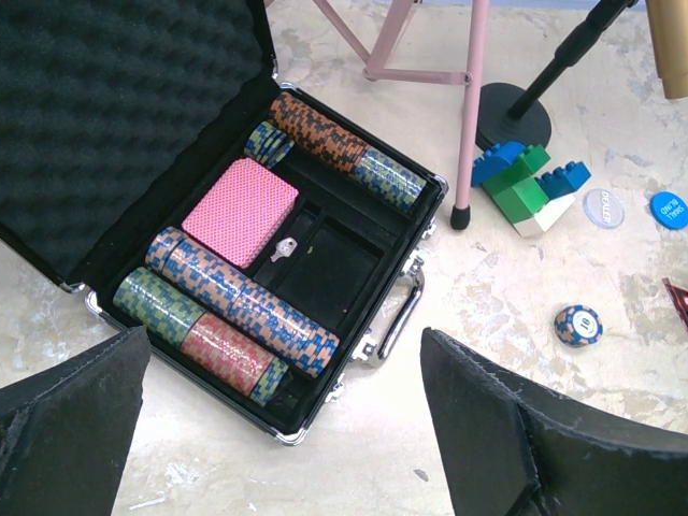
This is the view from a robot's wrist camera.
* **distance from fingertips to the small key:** 30 cm
